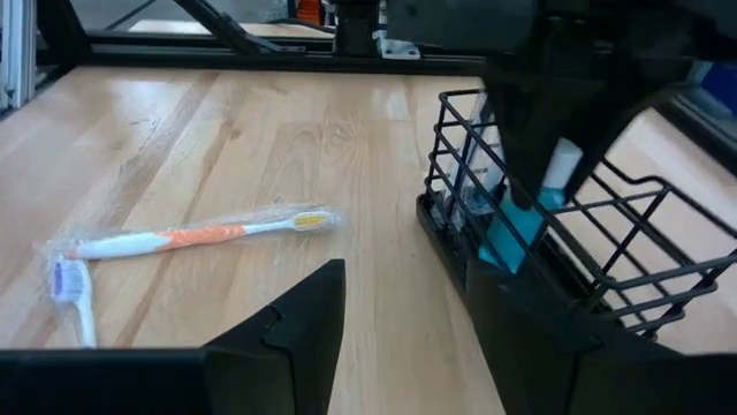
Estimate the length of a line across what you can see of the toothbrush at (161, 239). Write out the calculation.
Actual size ≈ 18.7 cm
Edge pixels: (65, 253), (337, 215)
Size in the image = √((337 - 65)² + (253 - 215)²) = 275 px
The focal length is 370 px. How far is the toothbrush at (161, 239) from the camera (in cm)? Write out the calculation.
Distance = focal length · actual size / size in the image = 370 · 18.7 / 275 = 25.2 cm
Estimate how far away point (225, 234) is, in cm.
26.8
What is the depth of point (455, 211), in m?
0.247
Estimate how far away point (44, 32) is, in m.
0.441
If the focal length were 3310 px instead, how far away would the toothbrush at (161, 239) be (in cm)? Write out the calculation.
Distance = focal length · actual size / size in the image = 3310 · 18.7 / 275 = 225.1 cm
